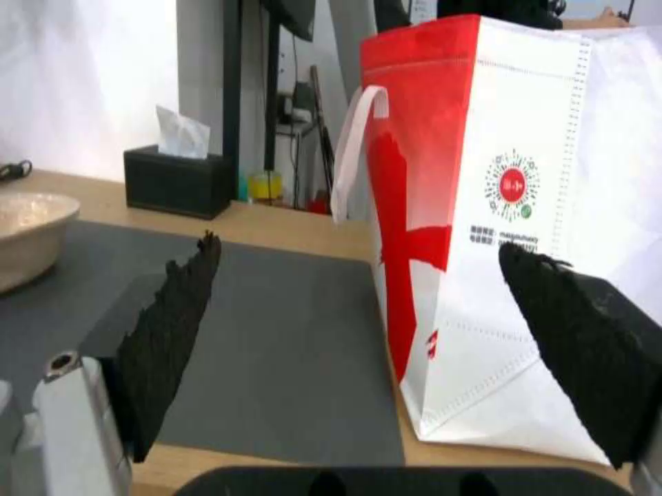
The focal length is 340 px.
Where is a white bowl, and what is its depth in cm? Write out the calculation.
Location: (21, 209)
Endpoints: (39, 193), (39, 273)
Size in pixels = 273 - 193 = 80 px
True size ≈ 11.9 cm
Depth = focal length * true size / size in pixels = 340 * 11.9 / 80 = 50.6 cm
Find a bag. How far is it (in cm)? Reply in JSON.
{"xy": [474, 98], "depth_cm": 27.2}
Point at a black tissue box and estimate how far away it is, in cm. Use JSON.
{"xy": [176, 184], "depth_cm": 72.3}
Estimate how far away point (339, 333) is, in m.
0.459
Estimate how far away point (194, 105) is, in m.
0.917
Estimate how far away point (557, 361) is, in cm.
9.5
